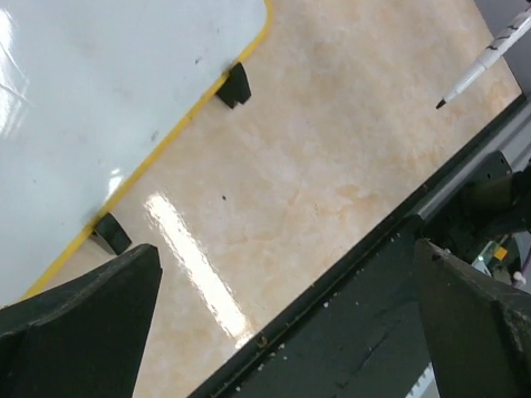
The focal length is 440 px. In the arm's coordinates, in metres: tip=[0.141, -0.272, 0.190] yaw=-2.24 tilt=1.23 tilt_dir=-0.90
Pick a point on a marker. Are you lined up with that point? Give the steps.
Marker: at (522, 23)
Spot straight below the gripper: (147, 289)
Offset right in the image: about 0.150 m
Offset up in the image: about 0.143 m
Image right, in the arm's axes = (cos(yaw), sin(yaw)) = (cos(-2.24), sin(-2.24)) = (-0.620, -0.784)
Image up, in the arm's axes = (-sin(yaw), cos(yaw)) = (0.784, -0.620)
Move = offset right * image right + offset up * image up = 0.150 * (-0.620, -0.784) + 0.143 * (0.784, -0.620) = (0.019, -0.206) m
New position = tip + move = (0.141, -0.272) + (0.019, -0.206) = (0.160, -0.478) m
Distance to move = sqrt(0.019^2 + (-0.206)^2) = 0.207 m
Lined up (within 0.02 m)? 0.207 >= 0.02, so no
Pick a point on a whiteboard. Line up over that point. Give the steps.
Whiteboard: at (70, 44)
Spot straight below the gripper: (147, 289)
Offset right in the image: about -0.072 m
Offset up in the image: about 0.118 m
Image right, in the arm's axes = (cos(yaw), sin(yaw)) = (cos(-2.24), sin(-2.24)) = (-0.620, -0.784)
Image up, in the arm's axes = (-sin(yaw), cos(yaw)) = (0.784, -0.620)
Move = offset right * image right + offset up * image up = -0.072 * (-0.620, -0.784) + 0.118 * (0.784, -0.620) = (0.137, -0.017) m
New position = tip + move = (0.141, -0.272) + (0.137, -0.017) = (0.278, -0.289) m
Distance to move = sqrt(0.137^2 + (-0.017)^2) = 0.138 m
Lined up to begin with (within 0.02 m)? 0.138 >= 0.02, so no
